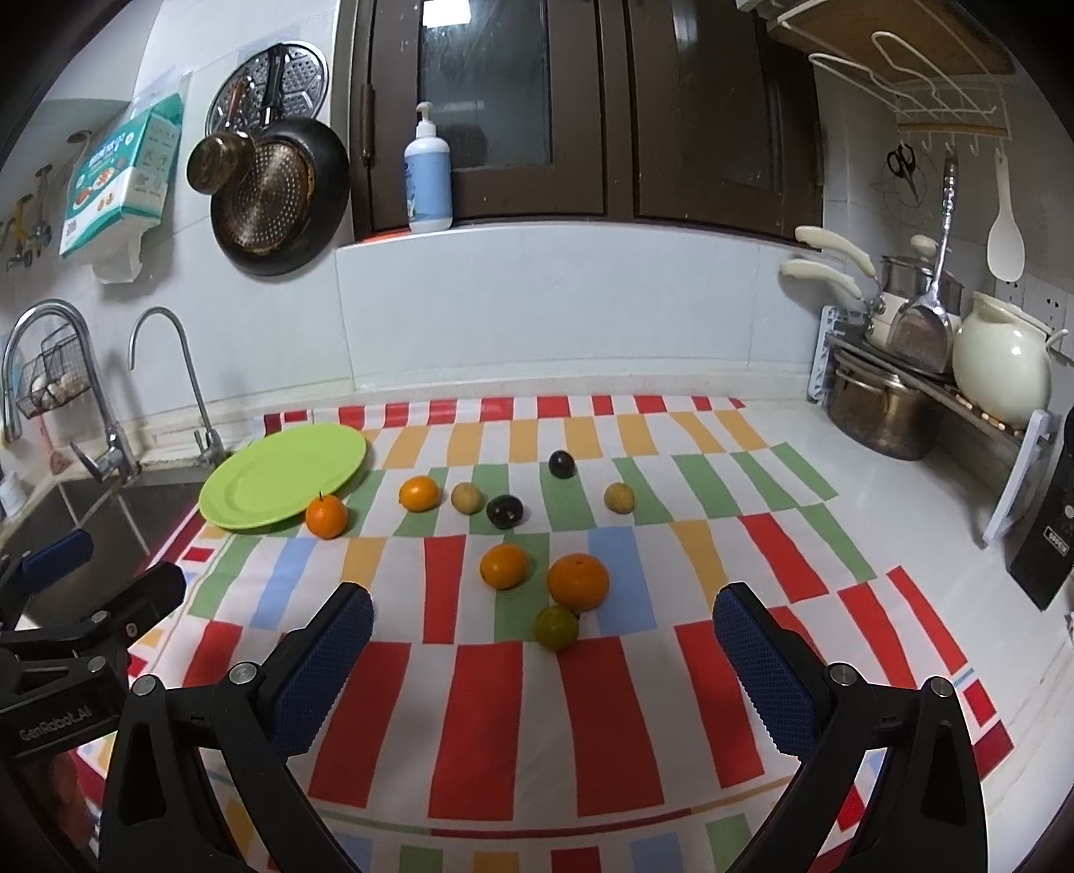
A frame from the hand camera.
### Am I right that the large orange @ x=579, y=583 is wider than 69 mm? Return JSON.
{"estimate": false}

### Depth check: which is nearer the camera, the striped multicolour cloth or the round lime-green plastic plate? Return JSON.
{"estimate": "striped multicolour cloth"}

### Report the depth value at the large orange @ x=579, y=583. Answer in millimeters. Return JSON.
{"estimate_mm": 255}

